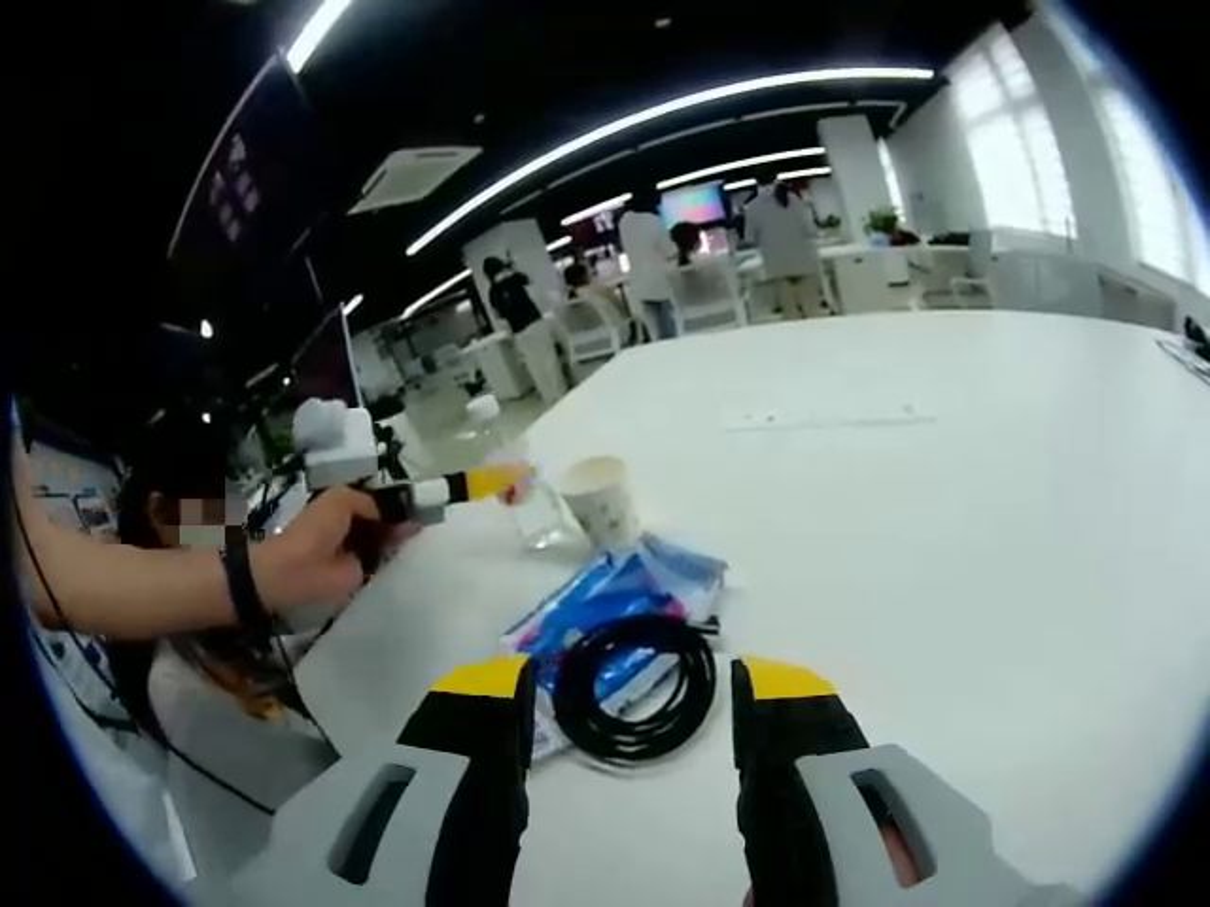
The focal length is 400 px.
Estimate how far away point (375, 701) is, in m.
0.300
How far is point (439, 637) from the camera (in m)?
0.365
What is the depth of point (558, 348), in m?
3.642
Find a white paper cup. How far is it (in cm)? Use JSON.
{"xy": [594, 490], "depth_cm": 35.7}
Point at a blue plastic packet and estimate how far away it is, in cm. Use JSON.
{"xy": [656, 577], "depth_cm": 30.6}
